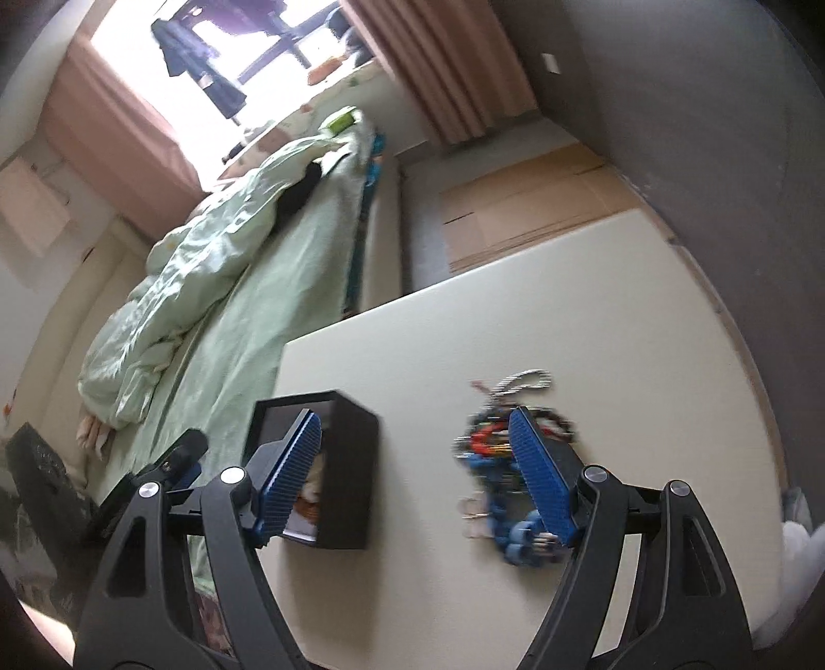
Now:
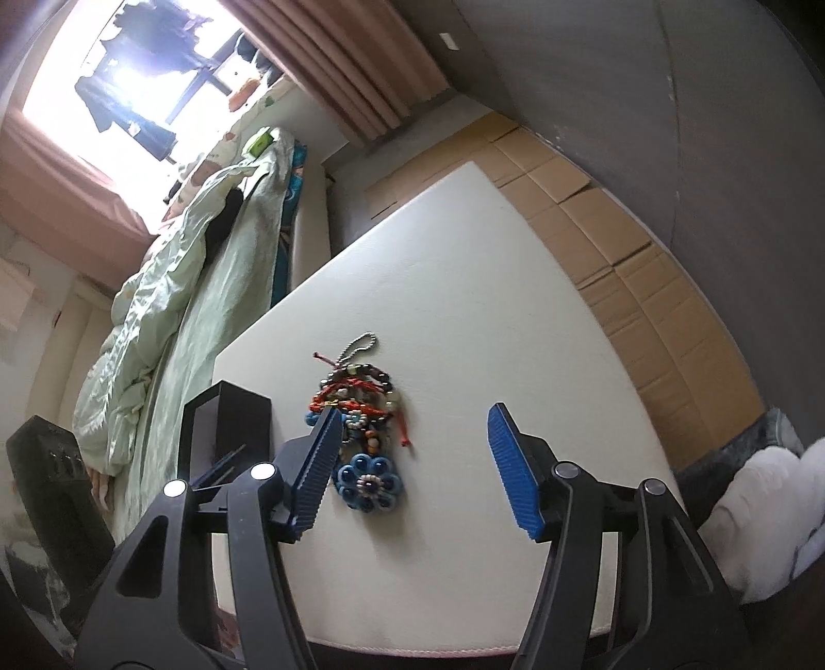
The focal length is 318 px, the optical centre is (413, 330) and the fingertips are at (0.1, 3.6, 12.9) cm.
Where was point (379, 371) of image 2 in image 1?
[562, 418]
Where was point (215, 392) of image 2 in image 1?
[314, 400]
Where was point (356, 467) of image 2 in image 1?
[536, 525]
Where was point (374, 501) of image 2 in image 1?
[546, 557]
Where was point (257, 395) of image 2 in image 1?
[367, 411]
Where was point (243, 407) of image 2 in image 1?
[355, 425]
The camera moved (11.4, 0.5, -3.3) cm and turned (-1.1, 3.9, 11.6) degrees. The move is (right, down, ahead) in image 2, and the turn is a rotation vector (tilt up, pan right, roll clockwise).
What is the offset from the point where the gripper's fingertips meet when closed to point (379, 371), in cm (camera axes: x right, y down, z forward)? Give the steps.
Same point in image 1: (562, 418)
Lens distortion: too large to triangulate
Estimated depth ≈ 21.8 cm
Right of the camera = (x - centre x) × depth / focal length = (379 - 413) × 21.8 / 318 = -2.3 cm
Down from the camera = (y - centre y) × depth / focal length = (371 - 330) × 21.8 / 318 = 2.8 cm
From the fingertips = (right, down, depth) - fingertips = (-2.3, 2.8, 21.8) - (0.1, 3.6, 12.9) = (-2.4, -0.8, 8.9) cm
Is that point where the fingertips would close? no
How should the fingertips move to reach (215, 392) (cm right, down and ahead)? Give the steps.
Same point in image 1: (314, 400)
Lens distortion: too large to triangulate
Estimated depth ≈ 26.7 cm
Right of the camera ≈ -19.7 cm
Down from the camera ≈ 6.2 cm
From the fingertips = (right, down, depth) - fingertips = (-19.7, 6.2, 26.7) - (0.1, 3.6, 12.9) = (-19.8, 2.6, 13.8) cm
Is that point where the fingertips would close? no
